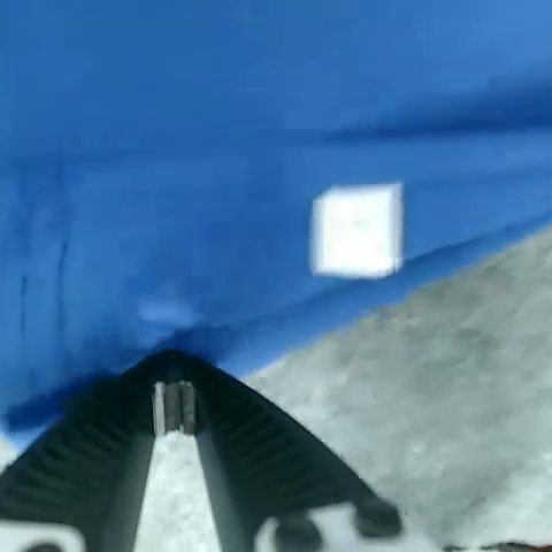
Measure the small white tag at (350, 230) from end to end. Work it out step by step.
True size ≈ 2.2 cm
Opposite edges: (309, 230), (403, 230)
Size in pixels = 403 - 309 = 94 px
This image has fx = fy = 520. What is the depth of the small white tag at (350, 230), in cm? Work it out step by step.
Depth = focal length · true size / size in pixels = 520 · 2.2 / 94 = 12.2 cm
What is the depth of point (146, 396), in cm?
11.3
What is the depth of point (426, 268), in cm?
13.1
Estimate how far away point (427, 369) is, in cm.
15.9
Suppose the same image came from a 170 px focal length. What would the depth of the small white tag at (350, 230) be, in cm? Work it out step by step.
Depth = focal length · true size / size in pixels = 170 · 2.2 / 94 = 4.0 cm
